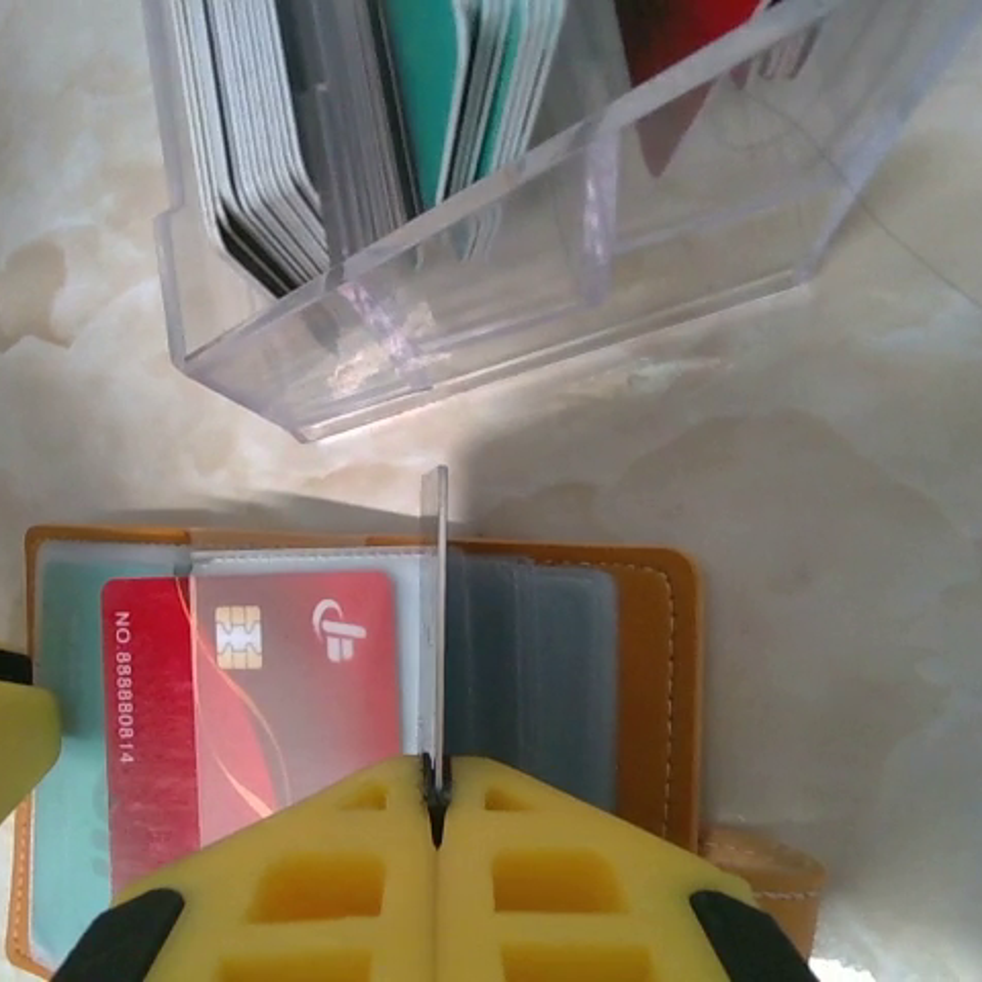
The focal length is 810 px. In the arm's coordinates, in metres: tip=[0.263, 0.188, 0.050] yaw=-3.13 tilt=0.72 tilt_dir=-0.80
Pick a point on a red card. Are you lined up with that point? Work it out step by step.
Red card: pixel (252, 717)
Where the gripper would land if it went straight down: (555, 740)
Offset right in the image ≈ -0.053 m
Offset up in the image ≈ 0.001 m
Image right, in the arm's axes = (cos(yaw), sin(yaw)) = (cos(-3.13), sin(-3.13)) = (-1.000, -0.012)
Image up, in the arm's axes = (-sin(yaw), cos(yaw)) = (0.012, -1.000)
Move = offset right × image right + offset up × image up = -0.053 × (-1.000, -0.012) + 0.001 × (0.012, -1.000) = (0.053, 0.000) m
Goal = tip + move = (0.263, 0.188) + (0.053, 0.000) = (0.316, 0.188) m
Length of the move = √(0.053² + 0.000²) = 0.053 m
Lined up (within 0.02 m)? 0.053 ≥ 0.02, so no
